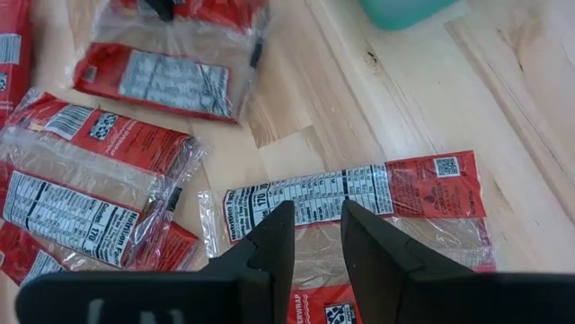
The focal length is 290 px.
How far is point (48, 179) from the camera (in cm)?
20.0
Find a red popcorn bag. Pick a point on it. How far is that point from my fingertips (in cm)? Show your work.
Where the fingertips would meet: at (321, 215), depth: about 10.9 cm
Red popcorn bag: at (96, 166), depth: about 19.7 cm
Ahead = object depth - fingertip depth = 19.7 - 10.9 = 8.8 cm
Right of the fingertips: about -14.3 cm
Down from the fingertips: about -1.8 cm
Total distance = sqrt(ahead^2 + right^2 + down^2) = sqrt(8.8^2 + (-14.3)^2 + (-1.8)^2) = 16.9 cm
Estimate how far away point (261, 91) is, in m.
0.22
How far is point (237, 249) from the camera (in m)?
0.07
